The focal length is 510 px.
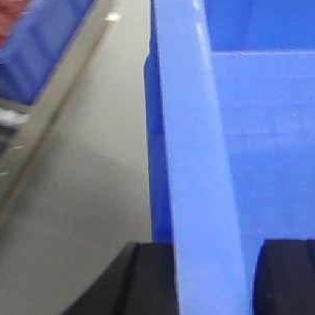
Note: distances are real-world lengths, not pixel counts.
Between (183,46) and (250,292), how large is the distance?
67 millimetres

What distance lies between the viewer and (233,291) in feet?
0.36

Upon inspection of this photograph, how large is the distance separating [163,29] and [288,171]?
204mm

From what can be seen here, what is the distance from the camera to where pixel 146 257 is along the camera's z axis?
0.11 m

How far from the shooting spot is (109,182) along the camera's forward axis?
3.711 ft

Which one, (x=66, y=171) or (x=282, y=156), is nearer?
(x=282, y=156)

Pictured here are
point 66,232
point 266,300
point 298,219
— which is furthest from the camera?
point 66,232

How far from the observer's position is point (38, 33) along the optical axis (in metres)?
1.05

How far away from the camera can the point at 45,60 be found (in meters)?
1.10

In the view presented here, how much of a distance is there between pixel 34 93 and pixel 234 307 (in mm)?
1045

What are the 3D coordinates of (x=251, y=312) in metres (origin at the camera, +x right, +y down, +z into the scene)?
(0.020, 0.032, 0.108)

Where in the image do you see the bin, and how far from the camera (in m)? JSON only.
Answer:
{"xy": [199, 130], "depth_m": 0.120}

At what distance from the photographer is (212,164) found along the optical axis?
118 millimetres

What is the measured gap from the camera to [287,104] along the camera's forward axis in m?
0.34

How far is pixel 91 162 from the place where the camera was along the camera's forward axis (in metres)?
1.15

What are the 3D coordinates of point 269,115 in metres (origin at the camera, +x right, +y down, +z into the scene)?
(0.077, -0.029, 0.345)

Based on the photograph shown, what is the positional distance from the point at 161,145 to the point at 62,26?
101.7cm

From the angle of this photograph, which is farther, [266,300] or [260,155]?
[260,155]
